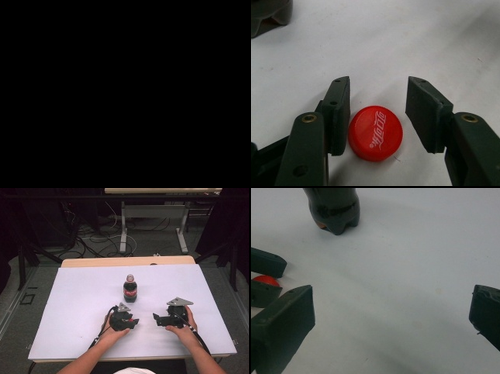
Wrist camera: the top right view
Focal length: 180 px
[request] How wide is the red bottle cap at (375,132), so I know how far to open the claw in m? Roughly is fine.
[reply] 0.03 m
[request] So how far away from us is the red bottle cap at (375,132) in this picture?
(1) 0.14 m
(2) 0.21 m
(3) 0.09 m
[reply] (3)
